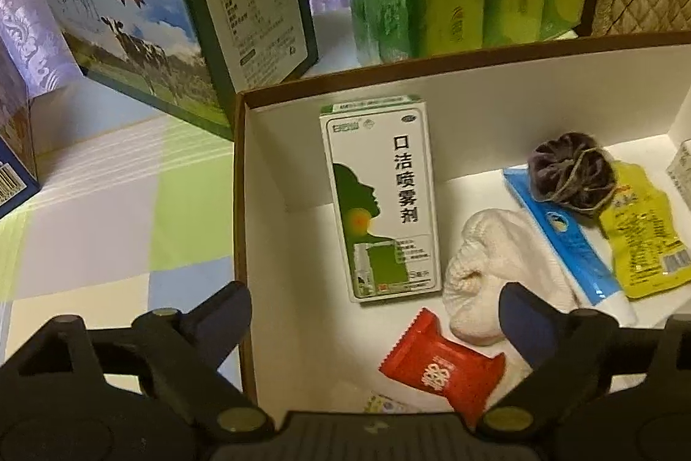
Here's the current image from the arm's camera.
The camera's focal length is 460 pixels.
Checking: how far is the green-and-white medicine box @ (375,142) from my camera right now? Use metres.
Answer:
Approximately 0.238 metres.
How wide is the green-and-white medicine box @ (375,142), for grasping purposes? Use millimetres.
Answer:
Best guess: 55 millimetres.
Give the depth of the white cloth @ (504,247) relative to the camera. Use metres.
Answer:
About 0.234 metres from the camera.
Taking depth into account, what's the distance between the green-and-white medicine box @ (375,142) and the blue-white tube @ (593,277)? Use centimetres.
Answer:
It's about 15.9 centimetres.
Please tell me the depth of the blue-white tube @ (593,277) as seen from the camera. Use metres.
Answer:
Estimated at 0.257 metres.
